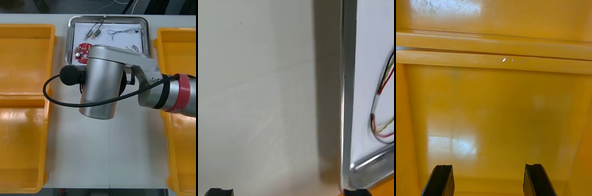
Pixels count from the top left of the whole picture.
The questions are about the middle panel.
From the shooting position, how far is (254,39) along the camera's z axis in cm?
17.3

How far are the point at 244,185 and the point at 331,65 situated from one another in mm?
142

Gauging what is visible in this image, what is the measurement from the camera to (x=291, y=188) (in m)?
0.278

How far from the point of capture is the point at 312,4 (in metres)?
0.180

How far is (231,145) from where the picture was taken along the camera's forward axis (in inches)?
8.22

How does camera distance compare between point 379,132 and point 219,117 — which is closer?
point 219,117

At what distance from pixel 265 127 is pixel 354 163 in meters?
0.135

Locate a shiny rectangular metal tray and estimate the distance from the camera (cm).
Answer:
(346, 37), 17.7 cm

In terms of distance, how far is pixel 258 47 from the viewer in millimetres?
178

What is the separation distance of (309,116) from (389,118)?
0.387 feet

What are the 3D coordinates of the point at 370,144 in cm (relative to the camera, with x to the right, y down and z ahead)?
(9.2, 5.6, 30.5)

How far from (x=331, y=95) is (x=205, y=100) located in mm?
117

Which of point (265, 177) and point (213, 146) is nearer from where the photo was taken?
point (213, 146)

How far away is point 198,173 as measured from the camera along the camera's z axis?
0.677ft

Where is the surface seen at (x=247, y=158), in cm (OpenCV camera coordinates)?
(-4.4, 5.5, 22.4)

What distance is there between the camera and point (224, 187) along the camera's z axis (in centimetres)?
22.8

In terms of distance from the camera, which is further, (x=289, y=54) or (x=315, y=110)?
(x=315, y=110)

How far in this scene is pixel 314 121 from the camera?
24.3 centimetres
